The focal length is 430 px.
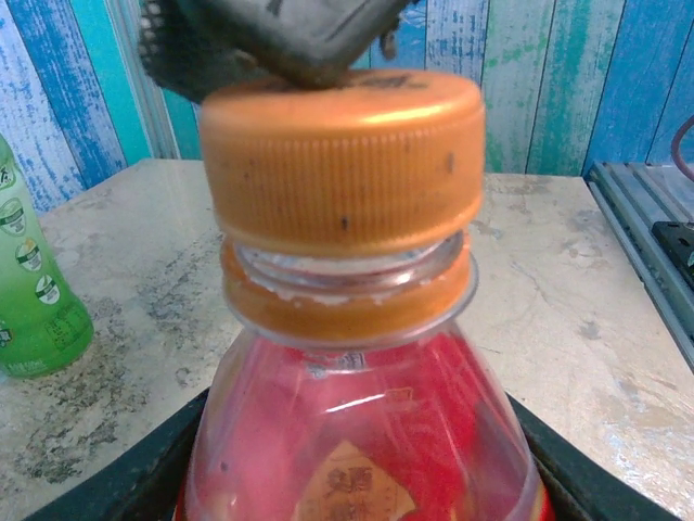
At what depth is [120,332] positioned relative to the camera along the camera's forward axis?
13.91 inches

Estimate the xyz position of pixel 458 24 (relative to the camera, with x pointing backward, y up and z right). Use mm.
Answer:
(-575, 324, 149)

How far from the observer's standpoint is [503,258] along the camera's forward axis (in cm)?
42.1

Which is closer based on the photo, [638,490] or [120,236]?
[638,490]

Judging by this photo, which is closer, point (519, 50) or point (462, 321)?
point (462, 321)

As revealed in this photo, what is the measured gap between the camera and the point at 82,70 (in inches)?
24.64

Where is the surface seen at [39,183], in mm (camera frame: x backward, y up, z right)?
(-575, 106, -425)

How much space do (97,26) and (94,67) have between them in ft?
0.205

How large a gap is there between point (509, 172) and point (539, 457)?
669 mm

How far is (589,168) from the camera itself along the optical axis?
0.639 metres

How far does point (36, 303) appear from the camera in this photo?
0.956 ft

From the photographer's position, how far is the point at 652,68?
1.812 ft

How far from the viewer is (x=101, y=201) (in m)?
0.590

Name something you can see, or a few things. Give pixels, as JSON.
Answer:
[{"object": "red bottle", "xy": [358, 435]}]

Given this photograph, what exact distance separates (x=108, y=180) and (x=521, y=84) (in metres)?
0.637

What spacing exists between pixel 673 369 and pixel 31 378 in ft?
1.520

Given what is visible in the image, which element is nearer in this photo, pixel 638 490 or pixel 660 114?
pixel 638 490

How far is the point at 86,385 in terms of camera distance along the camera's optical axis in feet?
1.004
